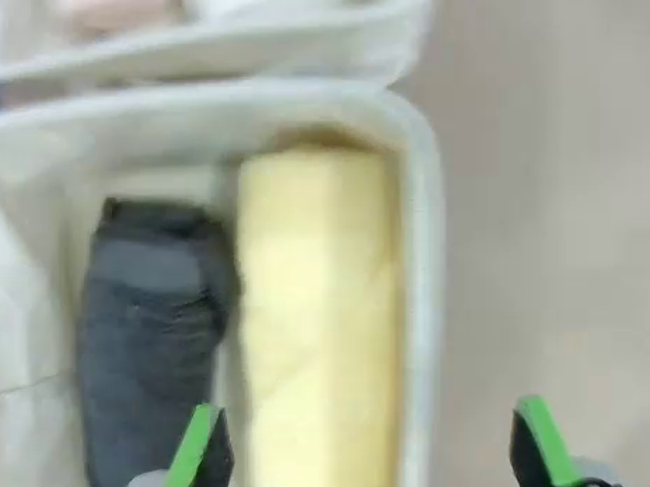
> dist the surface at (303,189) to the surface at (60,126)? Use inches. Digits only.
4.2
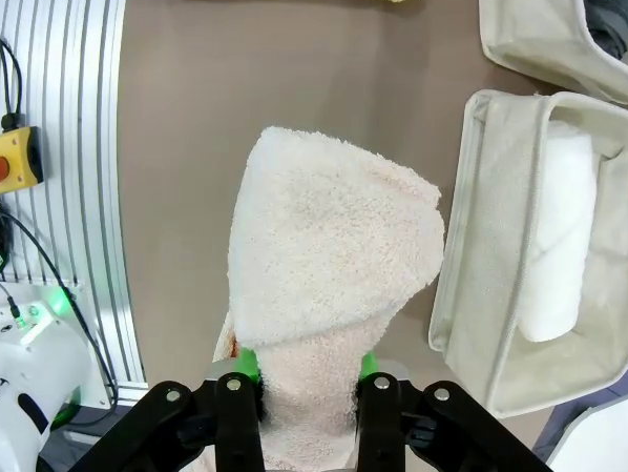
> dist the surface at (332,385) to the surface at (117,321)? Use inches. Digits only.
19.6
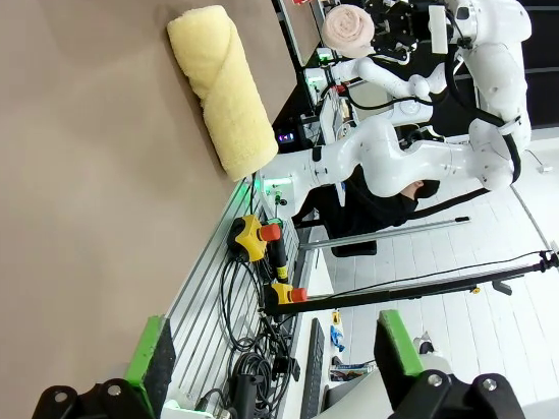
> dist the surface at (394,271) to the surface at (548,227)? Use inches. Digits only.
56.4
